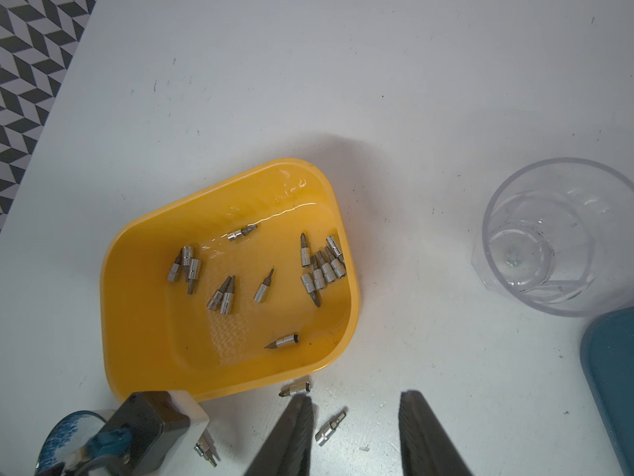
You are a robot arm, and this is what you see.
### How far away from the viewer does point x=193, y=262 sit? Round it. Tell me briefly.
Roughly 31 centimeters.

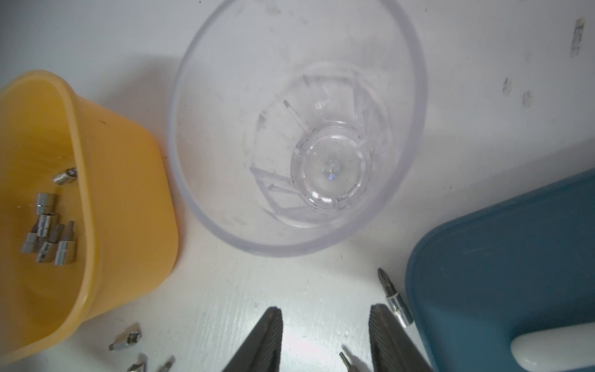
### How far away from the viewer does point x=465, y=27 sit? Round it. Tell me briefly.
Roughly 14 centimeters.

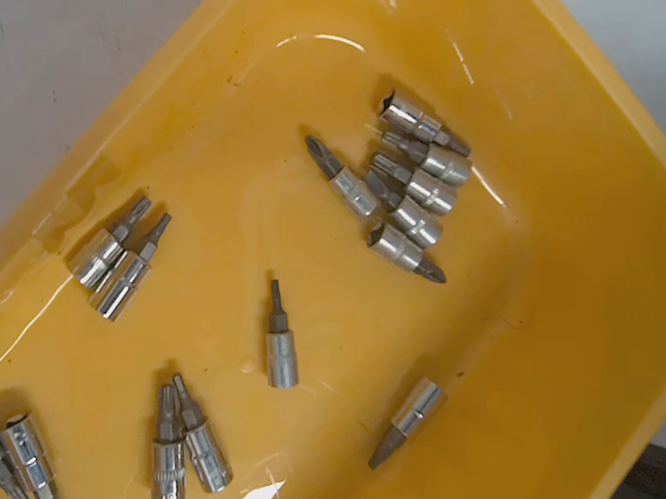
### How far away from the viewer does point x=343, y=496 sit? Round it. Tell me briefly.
Roughly 23 centimeters.

